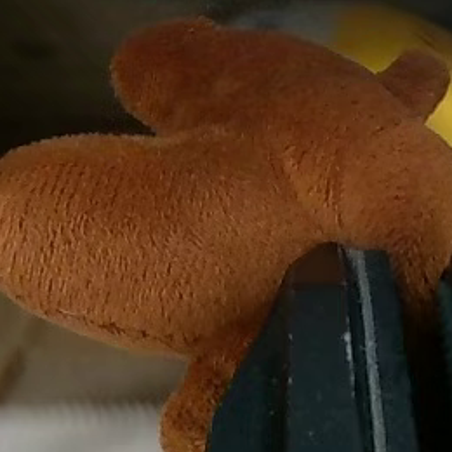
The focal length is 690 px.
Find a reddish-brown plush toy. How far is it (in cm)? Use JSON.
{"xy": [159, 242], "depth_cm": 9.7}
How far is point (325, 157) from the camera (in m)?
0.099
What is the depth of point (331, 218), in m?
0.094
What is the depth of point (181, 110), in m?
0.121
